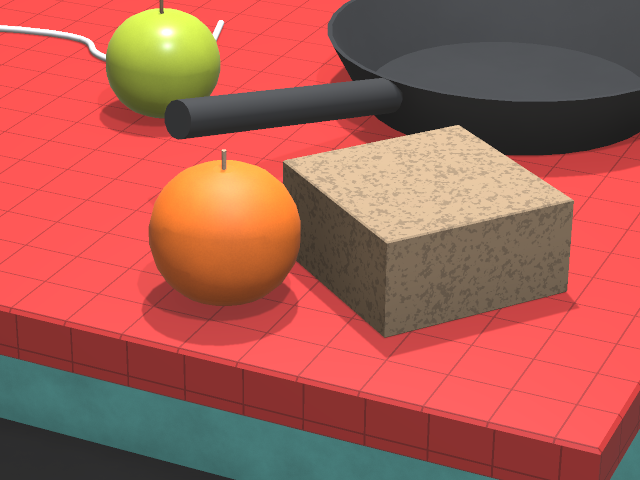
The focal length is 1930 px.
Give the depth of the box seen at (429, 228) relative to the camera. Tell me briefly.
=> 96.0 centimeters, roughly.
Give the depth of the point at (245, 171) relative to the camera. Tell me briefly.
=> 97.8 centimeters, roughly.
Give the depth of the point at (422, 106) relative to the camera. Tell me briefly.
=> 116.7 centimeters, roughly.
